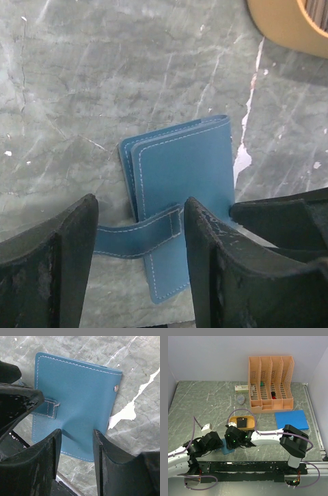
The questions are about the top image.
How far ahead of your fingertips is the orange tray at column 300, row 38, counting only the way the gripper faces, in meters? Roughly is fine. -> 0.09
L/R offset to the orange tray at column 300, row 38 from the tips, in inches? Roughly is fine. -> right: 4
